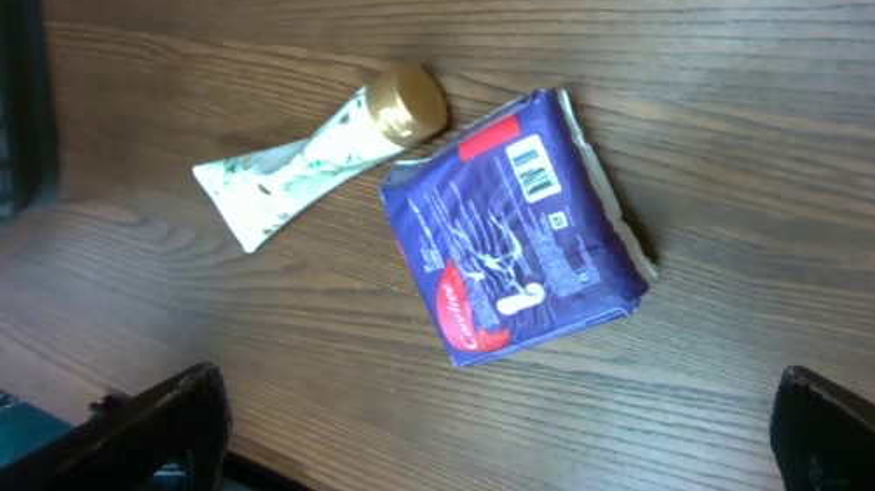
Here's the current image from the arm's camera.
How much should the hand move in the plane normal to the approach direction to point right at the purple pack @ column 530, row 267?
right: 1.7 cm, down: 9.6 cm

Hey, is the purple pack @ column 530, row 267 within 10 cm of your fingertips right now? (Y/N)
N

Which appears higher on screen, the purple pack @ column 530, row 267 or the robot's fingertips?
the purple pack @ column 530, row 267

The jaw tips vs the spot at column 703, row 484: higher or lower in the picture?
higher

